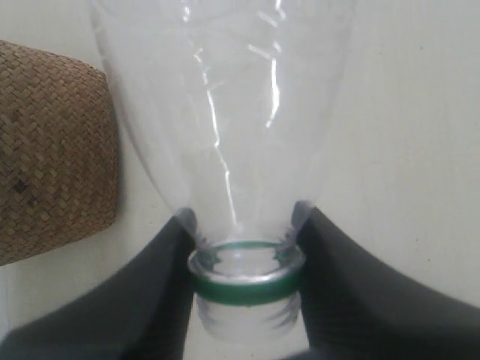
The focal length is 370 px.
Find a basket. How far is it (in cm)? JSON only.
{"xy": [58, 166], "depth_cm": 31.3}
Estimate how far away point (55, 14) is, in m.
0.443
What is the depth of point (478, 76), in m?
0.221
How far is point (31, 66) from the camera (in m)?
0.316
